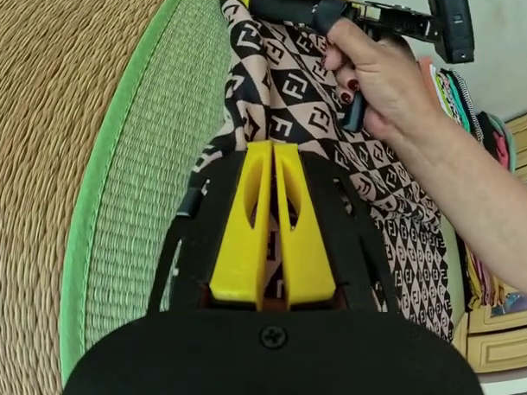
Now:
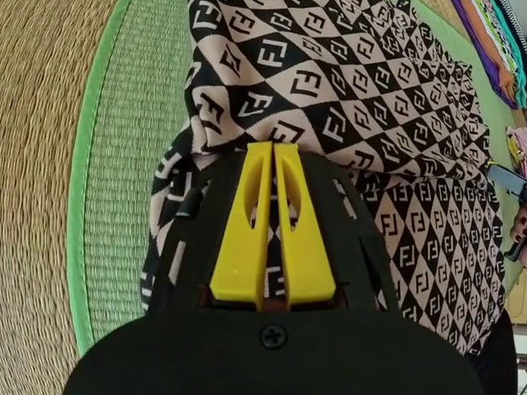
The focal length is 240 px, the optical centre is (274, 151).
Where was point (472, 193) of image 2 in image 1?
[424, 237]
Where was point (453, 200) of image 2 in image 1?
[410, 239]
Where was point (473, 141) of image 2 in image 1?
[428, 192]
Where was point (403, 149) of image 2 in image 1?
[380, 188]
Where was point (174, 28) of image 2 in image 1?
[214, 41]
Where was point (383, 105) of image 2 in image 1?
[365, 150]
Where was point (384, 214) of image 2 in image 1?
hidden
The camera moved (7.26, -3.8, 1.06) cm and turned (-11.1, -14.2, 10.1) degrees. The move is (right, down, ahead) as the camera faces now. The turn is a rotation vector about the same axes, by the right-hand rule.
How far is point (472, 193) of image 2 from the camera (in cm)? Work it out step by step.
Same point in image 1: (424, 237)
Lens distortion: too large to triangulate
Estimated depth ≈ 34.0 cm
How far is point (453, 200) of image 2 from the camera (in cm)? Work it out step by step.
Same point in image 1: (410, 239)
Lens distortion: too large to triangulate
Estimated depth ≈ 30.8 cm
